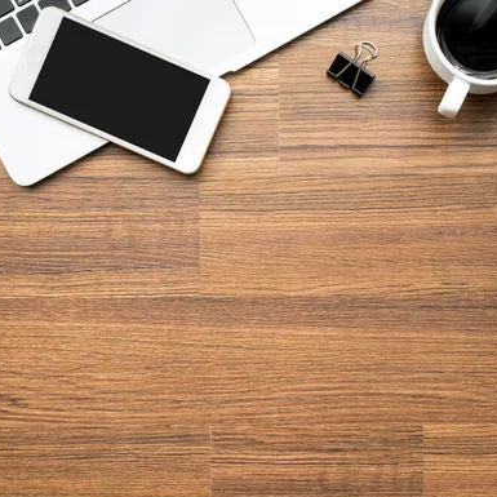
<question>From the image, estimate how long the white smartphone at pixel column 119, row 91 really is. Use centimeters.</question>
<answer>Around 13.9 centimeters.</answer>
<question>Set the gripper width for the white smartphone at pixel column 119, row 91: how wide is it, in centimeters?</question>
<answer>Around 6.5 centimeters.</answer>
